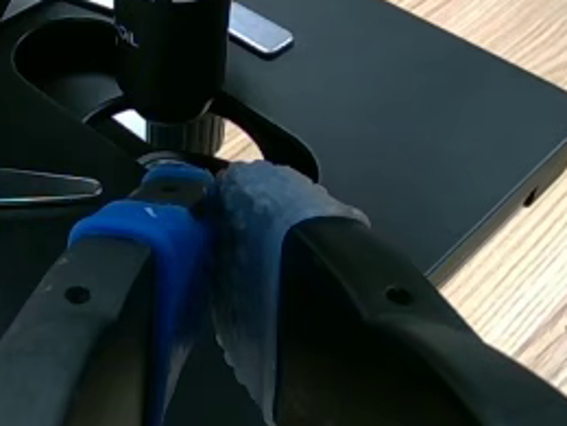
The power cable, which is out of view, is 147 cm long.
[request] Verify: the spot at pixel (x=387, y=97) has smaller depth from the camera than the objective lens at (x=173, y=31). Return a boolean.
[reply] false
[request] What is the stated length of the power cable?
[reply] The power cable is stated to be 147 cm long.
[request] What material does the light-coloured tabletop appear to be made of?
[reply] Wood
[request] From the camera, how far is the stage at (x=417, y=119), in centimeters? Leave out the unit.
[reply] 18.9
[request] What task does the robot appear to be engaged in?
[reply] Handling something at a microscope
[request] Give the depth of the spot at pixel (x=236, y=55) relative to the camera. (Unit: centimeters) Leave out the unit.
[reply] 19.8
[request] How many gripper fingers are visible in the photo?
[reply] Two
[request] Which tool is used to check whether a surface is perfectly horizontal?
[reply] A spirit level
